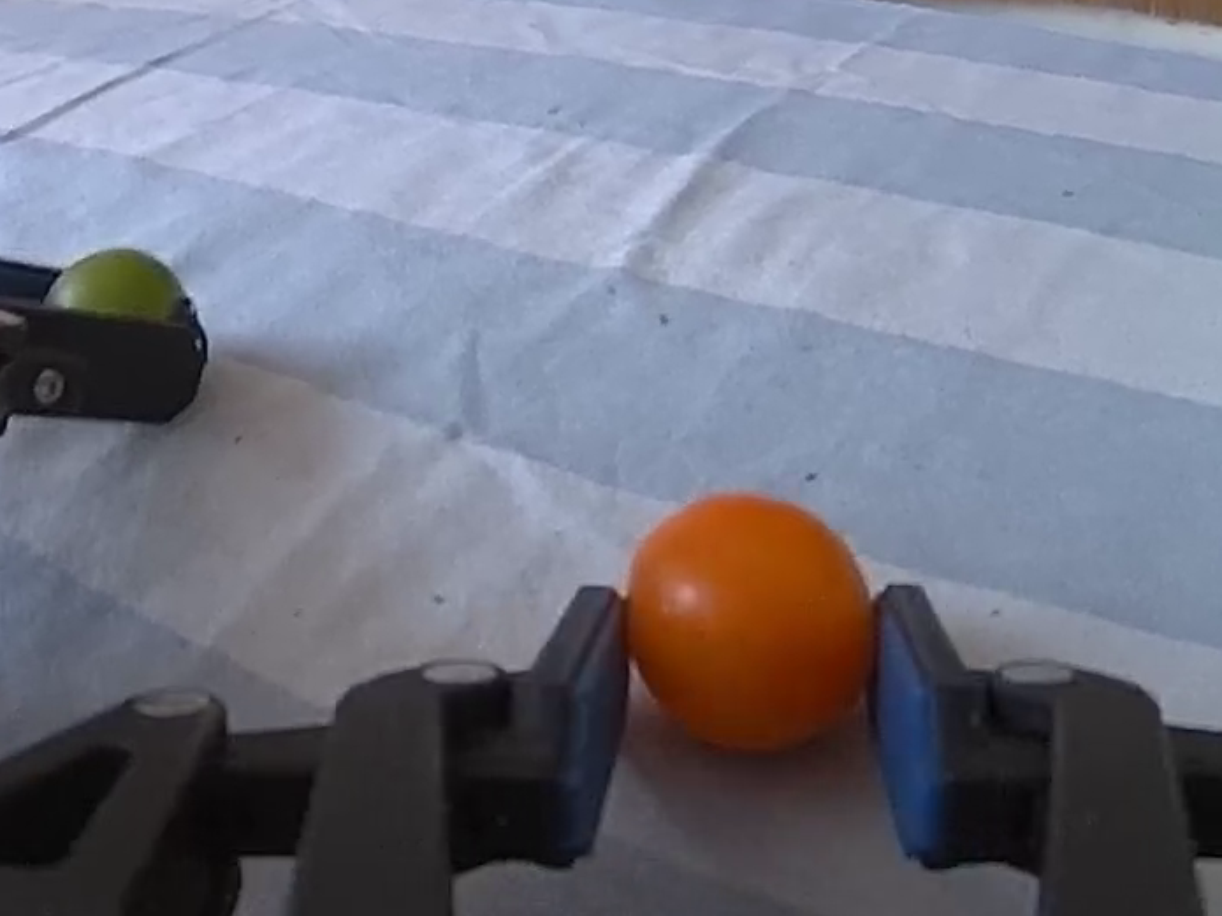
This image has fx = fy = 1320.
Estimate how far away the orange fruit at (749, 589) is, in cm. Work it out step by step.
Real size ≈ 2.7 cm
Edges: (749, 496), (749, 749)
Size in the image = 749 − 496 = 253 px
Distance = focal length × real size / size in the image = 1320 × 2.7 / 253 = 14.1 cm
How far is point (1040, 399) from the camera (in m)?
0.230
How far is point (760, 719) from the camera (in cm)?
13.3
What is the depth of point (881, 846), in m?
0.148
